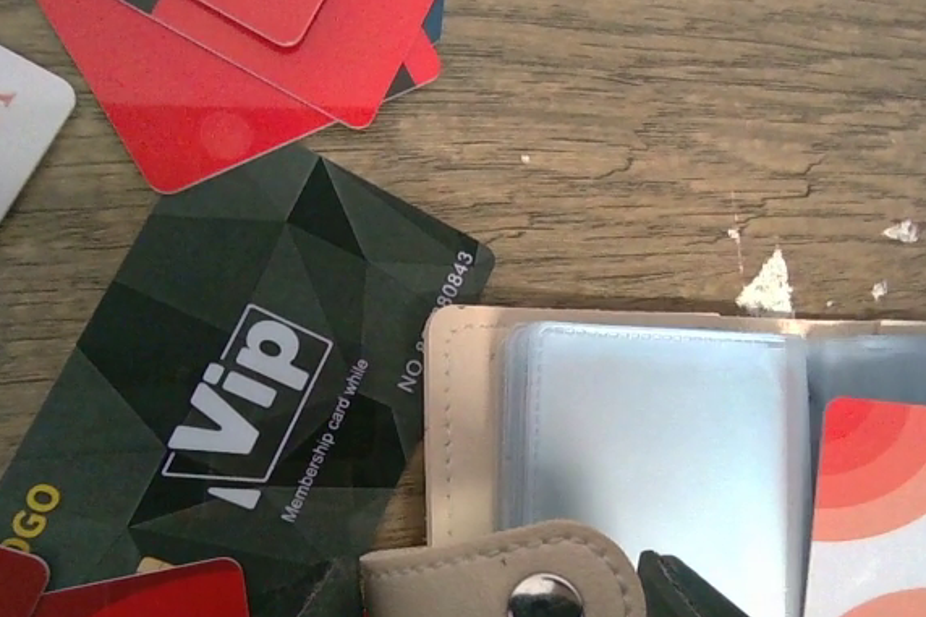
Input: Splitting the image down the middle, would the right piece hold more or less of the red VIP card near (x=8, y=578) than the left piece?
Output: less
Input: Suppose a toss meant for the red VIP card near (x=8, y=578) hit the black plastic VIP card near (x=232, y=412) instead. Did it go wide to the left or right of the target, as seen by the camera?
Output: right
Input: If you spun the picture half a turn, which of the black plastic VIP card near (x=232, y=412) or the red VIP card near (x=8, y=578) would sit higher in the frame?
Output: the red VIP card
